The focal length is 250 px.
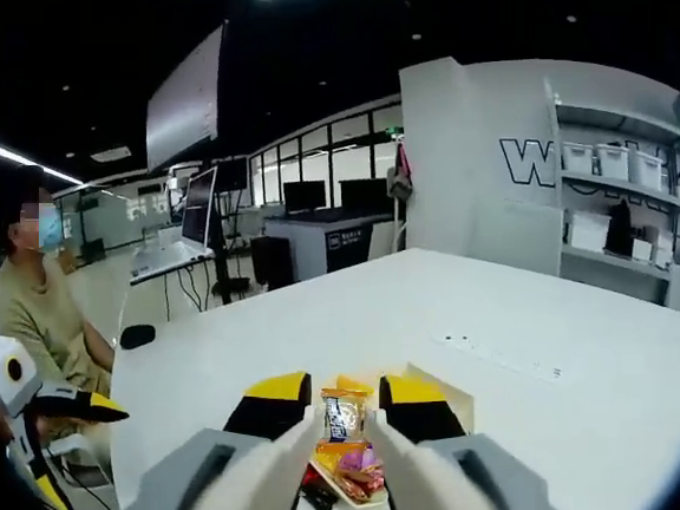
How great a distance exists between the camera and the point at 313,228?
2.311 m

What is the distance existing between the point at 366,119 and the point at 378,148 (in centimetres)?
55.4

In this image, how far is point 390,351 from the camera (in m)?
0.414

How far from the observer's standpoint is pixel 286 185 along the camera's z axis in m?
2.782

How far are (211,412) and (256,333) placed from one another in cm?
22.3

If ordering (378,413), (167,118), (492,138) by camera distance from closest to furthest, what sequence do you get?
(378,413) → (167,118) → (492,138)

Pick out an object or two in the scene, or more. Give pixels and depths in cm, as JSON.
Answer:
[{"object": "small wrapped snack", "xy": [344, 416], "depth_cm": 11.4}]

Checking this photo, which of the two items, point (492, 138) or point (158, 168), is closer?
point (158, 168)

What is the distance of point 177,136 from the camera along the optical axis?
574mm

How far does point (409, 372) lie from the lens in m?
0.320

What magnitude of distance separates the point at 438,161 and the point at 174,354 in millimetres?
2681

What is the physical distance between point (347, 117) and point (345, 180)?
1.159 metres

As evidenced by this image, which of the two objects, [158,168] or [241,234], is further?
[241,234]

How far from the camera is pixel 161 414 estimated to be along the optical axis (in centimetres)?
23.7

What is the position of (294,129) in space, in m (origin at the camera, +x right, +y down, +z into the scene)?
(-0.910, -2.529, 4.497)

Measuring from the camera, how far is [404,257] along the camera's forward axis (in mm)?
990

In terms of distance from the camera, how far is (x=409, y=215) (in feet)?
8.982

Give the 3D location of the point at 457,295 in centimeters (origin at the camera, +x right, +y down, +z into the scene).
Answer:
(31.7, 10.8, 61.4)
